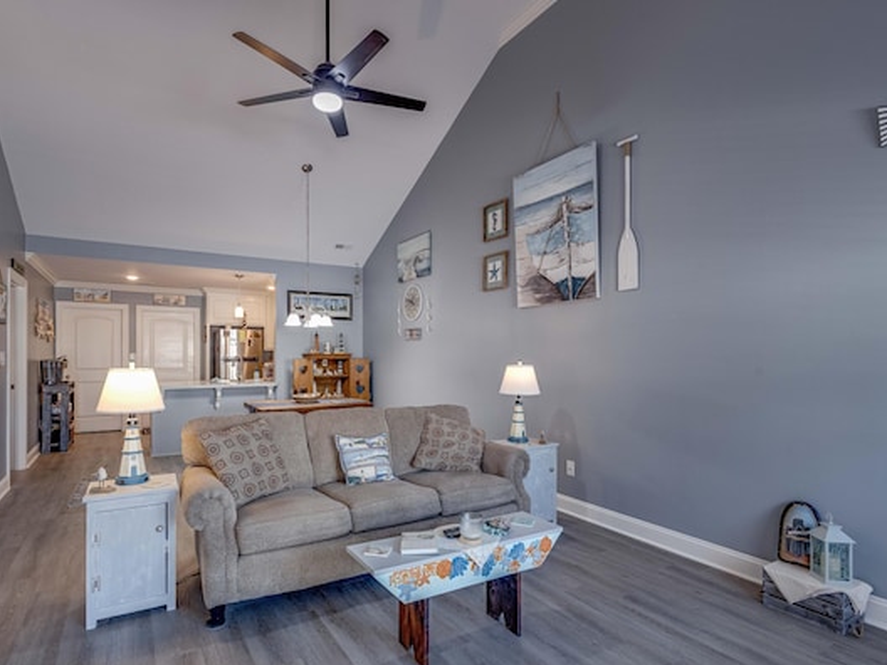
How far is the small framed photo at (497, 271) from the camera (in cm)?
486.3
